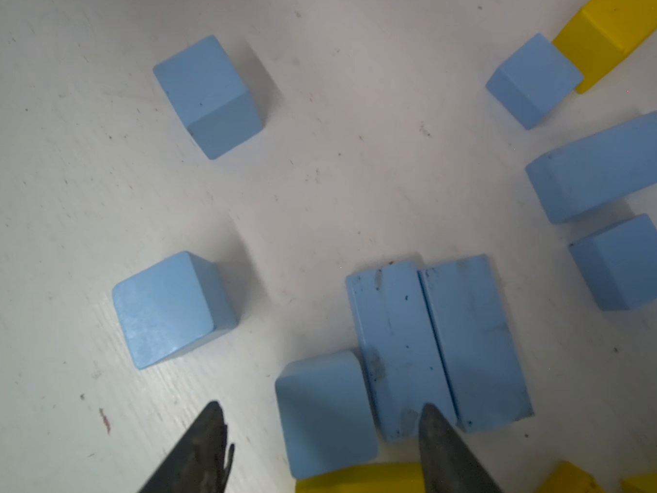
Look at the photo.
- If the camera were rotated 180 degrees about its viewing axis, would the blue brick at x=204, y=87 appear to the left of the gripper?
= no
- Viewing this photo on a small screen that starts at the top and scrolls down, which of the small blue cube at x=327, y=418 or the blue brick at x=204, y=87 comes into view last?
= the small blue cube
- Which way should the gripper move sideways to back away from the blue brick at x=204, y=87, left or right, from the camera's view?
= right
